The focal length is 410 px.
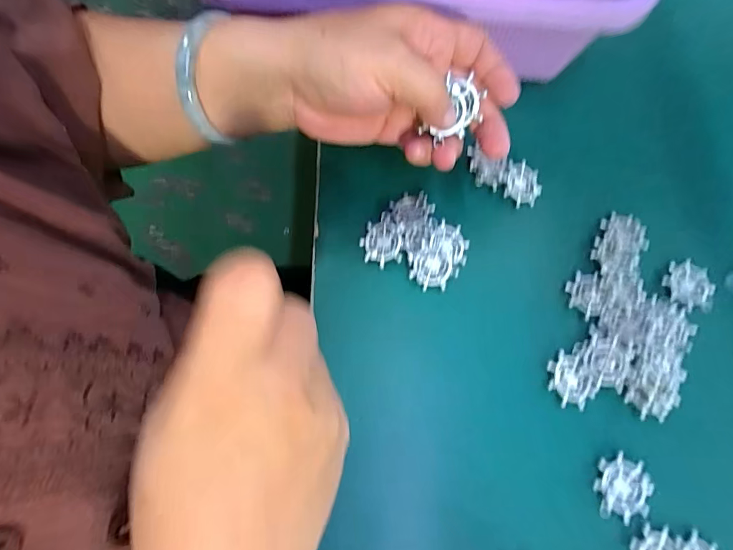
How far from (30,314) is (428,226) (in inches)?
8.58

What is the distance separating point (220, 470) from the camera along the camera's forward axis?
0.124m

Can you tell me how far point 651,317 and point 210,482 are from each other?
27.6 cm

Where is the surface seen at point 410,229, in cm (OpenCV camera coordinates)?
(3.0, -3.1, 28.3)

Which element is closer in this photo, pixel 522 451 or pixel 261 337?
pixel 261 337

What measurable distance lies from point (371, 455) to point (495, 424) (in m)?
0.078

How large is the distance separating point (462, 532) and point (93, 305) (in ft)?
0.721

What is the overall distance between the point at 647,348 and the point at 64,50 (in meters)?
0.370

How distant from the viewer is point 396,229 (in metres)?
0.280

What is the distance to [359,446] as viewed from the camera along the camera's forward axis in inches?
9.84

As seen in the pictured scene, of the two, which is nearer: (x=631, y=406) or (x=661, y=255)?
(x=631, y=406)

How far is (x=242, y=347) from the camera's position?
0.415 ft

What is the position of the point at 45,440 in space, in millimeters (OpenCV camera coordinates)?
(-110, 57, 141)

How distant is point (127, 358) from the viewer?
0.181 metres

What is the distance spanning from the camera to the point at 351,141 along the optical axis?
243 mm

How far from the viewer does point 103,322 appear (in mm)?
176

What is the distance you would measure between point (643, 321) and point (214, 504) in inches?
10.60

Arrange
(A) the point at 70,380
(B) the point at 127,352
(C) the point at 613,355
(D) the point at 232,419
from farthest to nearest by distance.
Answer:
(C) the point at 613,355
(B) the point at 127,352
(A) the point at 70,380
(D) the point at 232,419

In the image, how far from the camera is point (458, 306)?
0.896 ft

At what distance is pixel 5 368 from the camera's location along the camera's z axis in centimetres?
13.6

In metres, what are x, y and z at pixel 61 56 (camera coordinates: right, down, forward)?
(-0.155, -0.111, 0.209)

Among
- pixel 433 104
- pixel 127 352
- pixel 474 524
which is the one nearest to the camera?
pixel 127 352

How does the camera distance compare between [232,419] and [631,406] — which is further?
[631,406]
